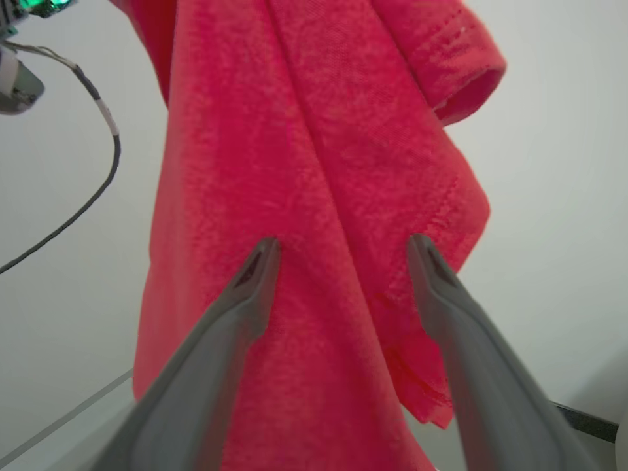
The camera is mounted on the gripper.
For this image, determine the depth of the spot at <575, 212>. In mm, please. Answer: Approx. 429 millimetres.
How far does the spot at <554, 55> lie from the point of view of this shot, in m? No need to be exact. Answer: Approx. 0.38 metres.
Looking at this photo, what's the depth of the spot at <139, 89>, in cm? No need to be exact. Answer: Approx. 58 centimetres.
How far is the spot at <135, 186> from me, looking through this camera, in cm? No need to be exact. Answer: Approx. 61 centimetres.
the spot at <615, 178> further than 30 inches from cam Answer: No.
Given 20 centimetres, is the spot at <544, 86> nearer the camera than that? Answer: No.
